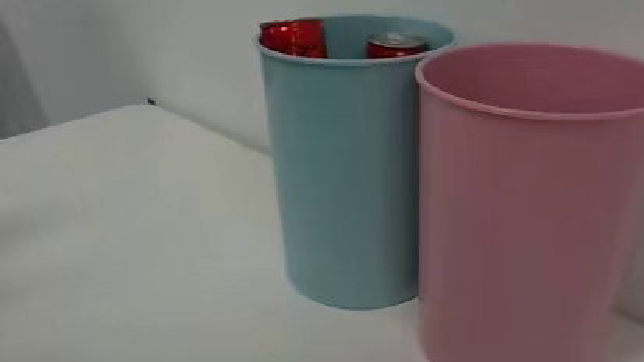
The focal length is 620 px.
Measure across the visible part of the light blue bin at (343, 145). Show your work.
Real span ≈ 26.6 cm
Opposite edges: (354, 16), (354, 308)
Apparent span = 308 − 16 = 292 px
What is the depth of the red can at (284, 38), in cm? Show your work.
Real span ≈ 5.0 cm
Opposite edges: (261, 38), (325, 38)
Apparent span = 325 − 261 = 64 px
Distance from the camera = focal length × real span / apparent span = 620 × 5.0 / 64 = 48.4 cm
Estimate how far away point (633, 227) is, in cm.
41.0
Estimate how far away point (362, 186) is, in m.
0.481
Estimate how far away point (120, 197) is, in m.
0.744
